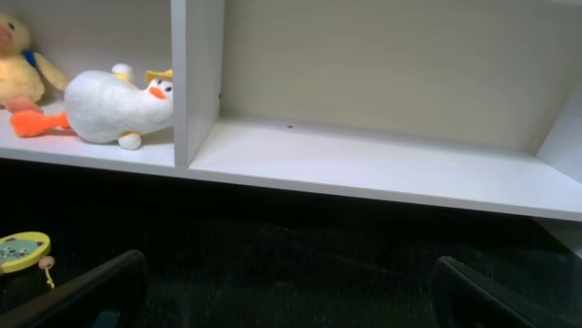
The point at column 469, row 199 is 0.0 cm above the shelf.
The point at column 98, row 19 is 10.5 cm above the shelf.
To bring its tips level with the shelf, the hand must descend 8.1 cm.
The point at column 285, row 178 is 0.0 cm above the shelf.
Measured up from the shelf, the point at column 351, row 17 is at 15.6 cm.
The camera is 15.4 cm above the shelf.
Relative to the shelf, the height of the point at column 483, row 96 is 7.8 cm.
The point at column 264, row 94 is 3.2 cm above the shelf.
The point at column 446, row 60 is 12.1 cm above the shelf.
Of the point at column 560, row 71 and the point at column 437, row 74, the point at column 560, row 71 is higher.
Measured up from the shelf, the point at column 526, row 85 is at 10.4 cm.
